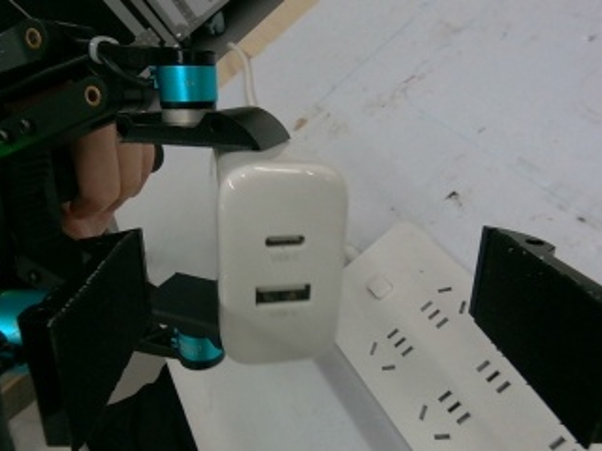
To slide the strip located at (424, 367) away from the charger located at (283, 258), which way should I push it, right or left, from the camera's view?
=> right
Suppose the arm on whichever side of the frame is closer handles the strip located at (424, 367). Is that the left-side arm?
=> no
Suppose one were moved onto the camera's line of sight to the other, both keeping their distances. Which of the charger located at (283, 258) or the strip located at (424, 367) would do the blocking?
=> the charger
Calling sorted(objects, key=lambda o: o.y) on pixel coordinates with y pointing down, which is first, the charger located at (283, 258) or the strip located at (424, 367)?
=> the charger
